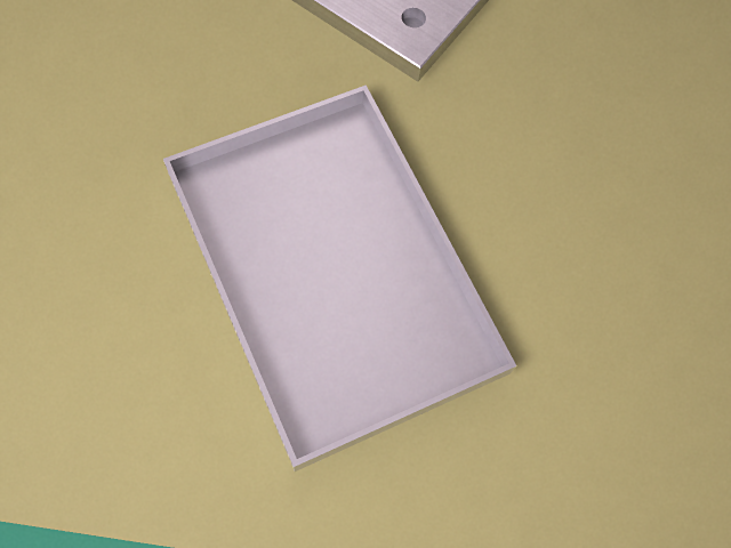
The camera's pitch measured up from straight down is 22 degrees.
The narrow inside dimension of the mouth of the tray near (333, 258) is 72 millimeters.
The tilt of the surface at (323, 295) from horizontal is 0 degrees.
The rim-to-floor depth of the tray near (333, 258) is 8 millimeters.
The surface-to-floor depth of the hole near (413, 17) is 6 millimeters.
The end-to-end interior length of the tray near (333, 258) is 109 millimeters.
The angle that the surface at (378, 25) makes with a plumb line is 90 degrees.
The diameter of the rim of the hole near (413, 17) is 9 millimeters.
